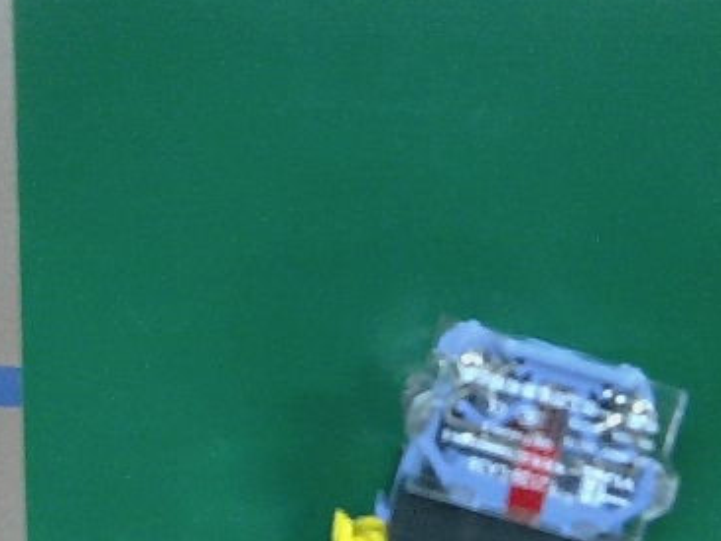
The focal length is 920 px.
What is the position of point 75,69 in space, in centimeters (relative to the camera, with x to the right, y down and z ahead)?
(-4.3, -3.0, 14.0)

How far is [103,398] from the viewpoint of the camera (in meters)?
0.14

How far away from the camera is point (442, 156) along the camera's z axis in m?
0.14

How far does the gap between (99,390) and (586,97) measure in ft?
0.29

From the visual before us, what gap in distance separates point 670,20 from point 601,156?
22mm

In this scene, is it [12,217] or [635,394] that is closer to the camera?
[635,394]

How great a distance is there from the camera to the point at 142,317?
14.4 centimetres

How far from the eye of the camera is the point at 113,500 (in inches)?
5.79

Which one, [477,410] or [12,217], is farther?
[12,217]

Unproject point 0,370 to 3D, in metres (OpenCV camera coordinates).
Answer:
(-0.086, 0.024, 0.217)

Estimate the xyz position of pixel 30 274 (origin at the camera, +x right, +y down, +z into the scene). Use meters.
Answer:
(-0.052, 0.001, 0.143)

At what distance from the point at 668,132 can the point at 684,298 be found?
0.083ft

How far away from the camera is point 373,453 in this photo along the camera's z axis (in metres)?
0.14

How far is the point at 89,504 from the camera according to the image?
0.482 ft

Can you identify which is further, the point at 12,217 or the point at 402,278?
the point at 12,217

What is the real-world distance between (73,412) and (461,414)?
0.06m

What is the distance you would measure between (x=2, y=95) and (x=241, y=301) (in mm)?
102

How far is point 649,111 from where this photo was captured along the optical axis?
139 mm

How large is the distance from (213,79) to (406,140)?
1.21 inches

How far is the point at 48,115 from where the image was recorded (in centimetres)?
14.0

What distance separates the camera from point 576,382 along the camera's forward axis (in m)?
0.14
